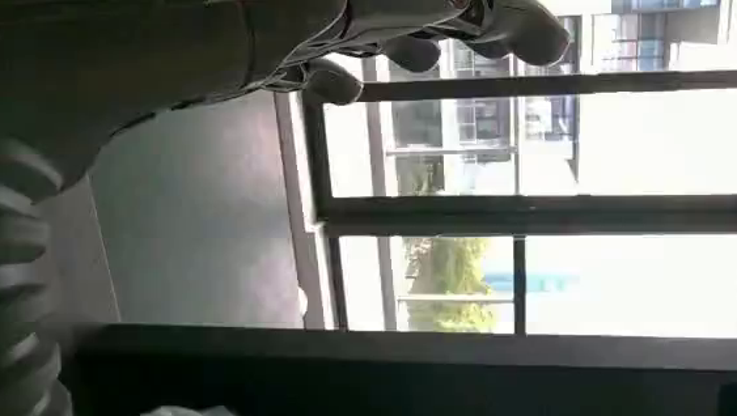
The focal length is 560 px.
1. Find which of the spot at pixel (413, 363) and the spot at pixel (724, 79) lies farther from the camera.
the spot at pixel (724, 79)
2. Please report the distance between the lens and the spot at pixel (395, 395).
341 mm
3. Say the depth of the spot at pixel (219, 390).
379 mm
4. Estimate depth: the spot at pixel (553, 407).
314 mm
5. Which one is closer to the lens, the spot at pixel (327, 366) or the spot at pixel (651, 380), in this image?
the spot at pixel (651, 380)
